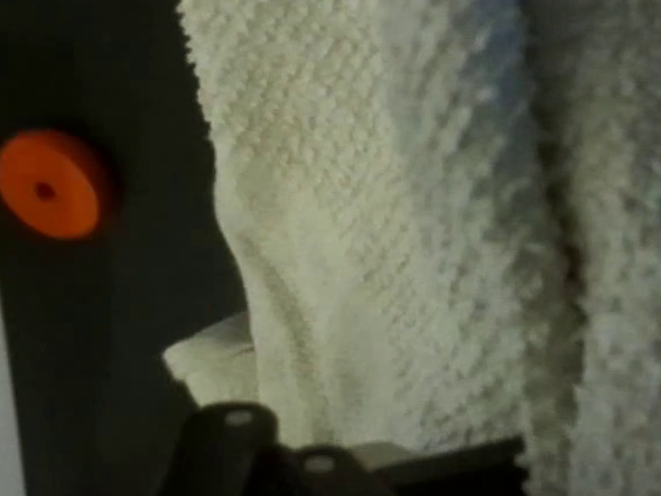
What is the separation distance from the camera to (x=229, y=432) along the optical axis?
0.125 metres

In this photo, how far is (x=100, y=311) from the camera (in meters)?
0.326

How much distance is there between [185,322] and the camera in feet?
1.030

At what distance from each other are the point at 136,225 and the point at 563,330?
0.202m

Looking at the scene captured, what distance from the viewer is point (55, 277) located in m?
0.322

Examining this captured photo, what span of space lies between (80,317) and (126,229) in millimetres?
56

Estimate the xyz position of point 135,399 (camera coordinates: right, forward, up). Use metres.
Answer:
(-0.079, 0.354, -0.062)

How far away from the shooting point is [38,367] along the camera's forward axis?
360 mm

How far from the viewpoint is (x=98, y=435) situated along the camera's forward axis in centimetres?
37.8

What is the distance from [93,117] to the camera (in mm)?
270

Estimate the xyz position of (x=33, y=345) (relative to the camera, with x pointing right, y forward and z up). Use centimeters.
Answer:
(-11.8, 35.2, -3.9)

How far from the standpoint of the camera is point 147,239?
0.294 m

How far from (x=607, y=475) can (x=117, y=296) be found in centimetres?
23.8

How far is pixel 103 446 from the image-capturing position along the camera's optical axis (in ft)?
1.252

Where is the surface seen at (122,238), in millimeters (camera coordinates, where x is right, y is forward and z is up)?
(-70, 298, 3)
